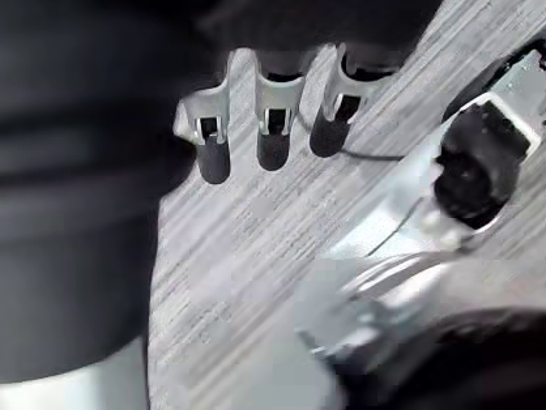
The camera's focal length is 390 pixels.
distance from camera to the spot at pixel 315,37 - 2.8 inches
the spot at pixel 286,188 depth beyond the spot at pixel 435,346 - 16.6 inches
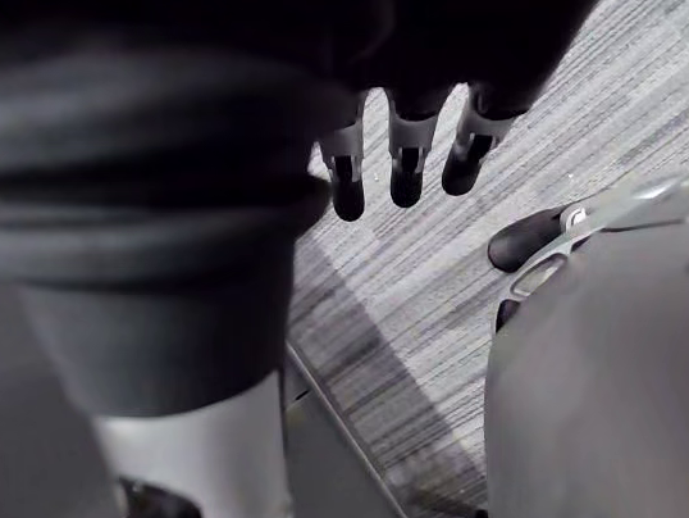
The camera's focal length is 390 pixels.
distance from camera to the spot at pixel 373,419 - 25.4 inches
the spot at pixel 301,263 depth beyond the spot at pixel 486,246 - 4.6 inches
